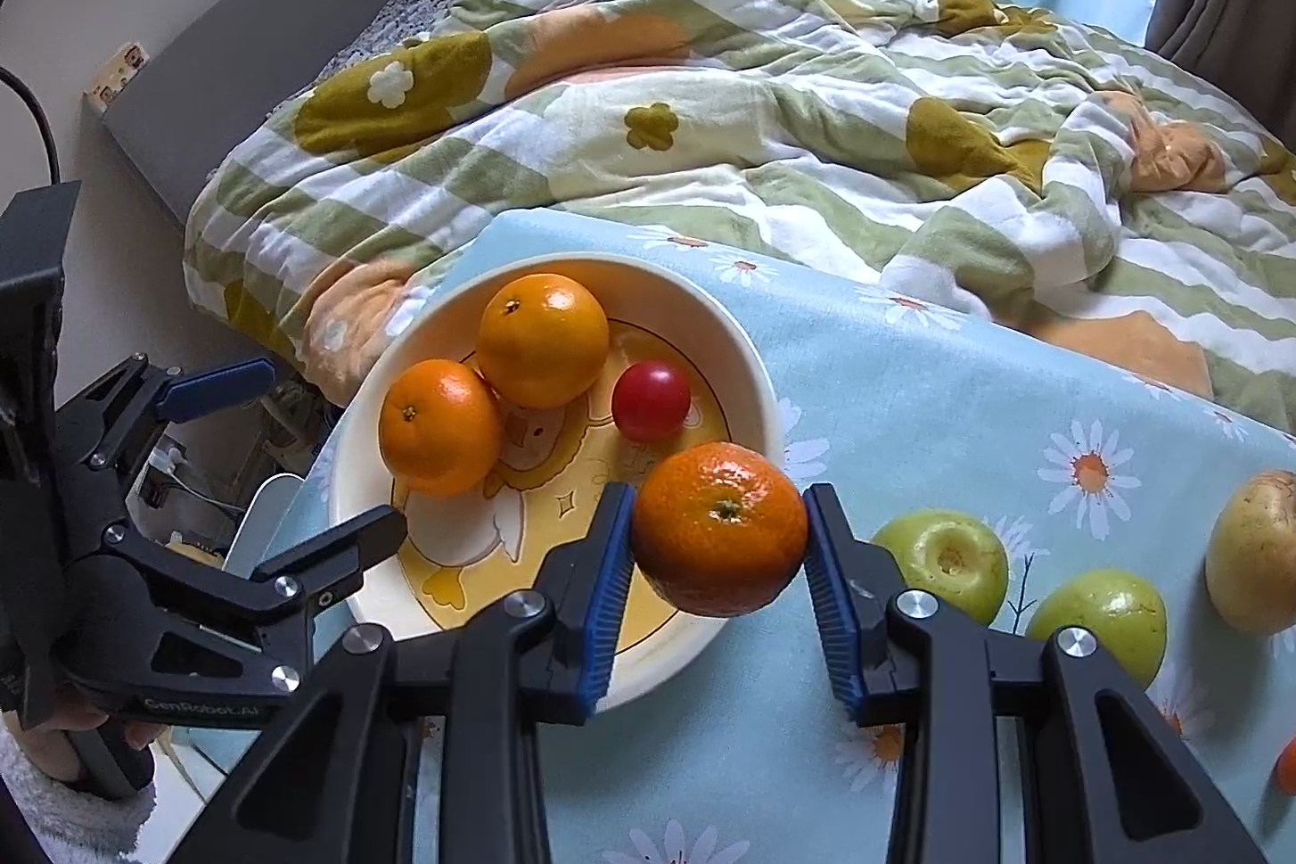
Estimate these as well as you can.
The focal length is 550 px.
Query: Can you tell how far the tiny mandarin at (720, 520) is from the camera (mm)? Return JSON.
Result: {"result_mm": 97}
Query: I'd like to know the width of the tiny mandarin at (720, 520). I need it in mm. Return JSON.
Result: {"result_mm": 35}
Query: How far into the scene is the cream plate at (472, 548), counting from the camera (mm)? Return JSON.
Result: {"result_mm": 208}
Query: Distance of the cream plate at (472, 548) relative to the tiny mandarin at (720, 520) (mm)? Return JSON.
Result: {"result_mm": 160}
